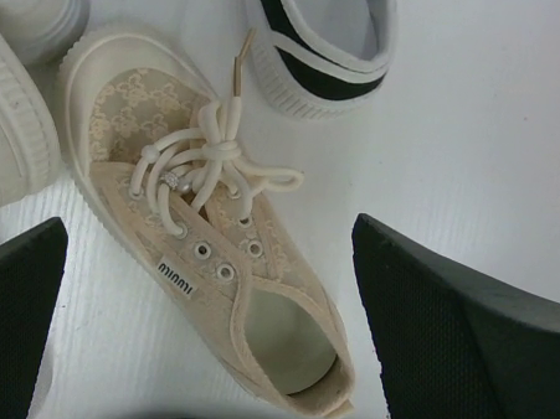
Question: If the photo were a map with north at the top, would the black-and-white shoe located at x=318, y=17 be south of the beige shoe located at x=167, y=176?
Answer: No

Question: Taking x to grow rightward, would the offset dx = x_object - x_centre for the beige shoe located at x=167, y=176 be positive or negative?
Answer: Negative

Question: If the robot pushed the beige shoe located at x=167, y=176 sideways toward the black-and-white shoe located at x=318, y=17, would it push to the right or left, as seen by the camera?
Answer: Right

